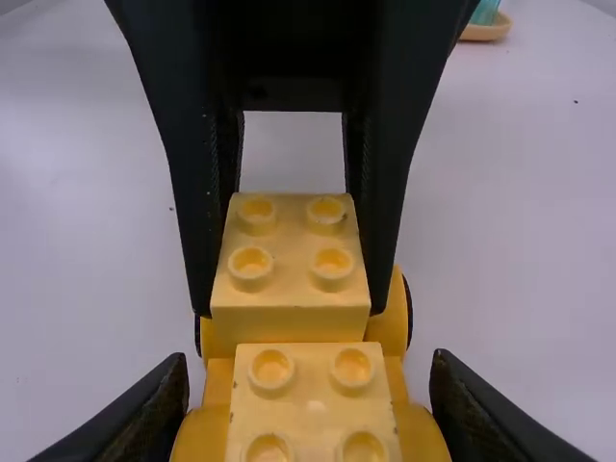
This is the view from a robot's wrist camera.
What's the straight-line gap from fingertip to the pale yellow studded block at (311, 401)? Tell me briefly. Around 25 mm to the pale yellow studded block at (311, 401).
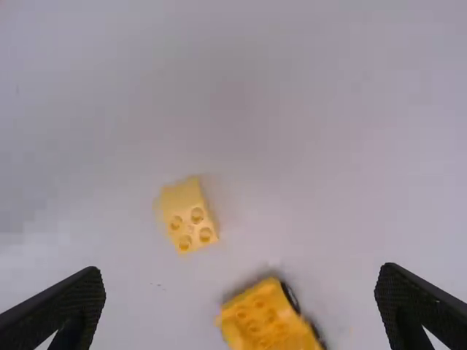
What's the straight-line gap from fingertip to the pale yellow plastic block at (185, 214)? Tell me briefly. Around 114 mm to the pale yellow plastic block at (185, 214).
